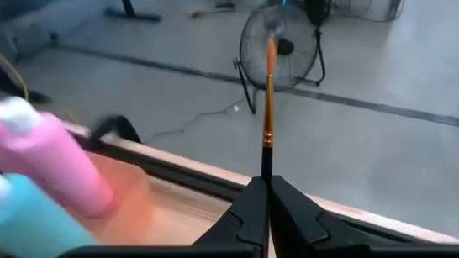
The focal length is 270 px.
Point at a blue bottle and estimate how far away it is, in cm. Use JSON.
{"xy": [23, 223], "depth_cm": 20.8}
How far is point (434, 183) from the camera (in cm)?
130.4
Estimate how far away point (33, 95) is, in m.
2.051
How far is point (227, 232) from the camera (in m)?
0.062
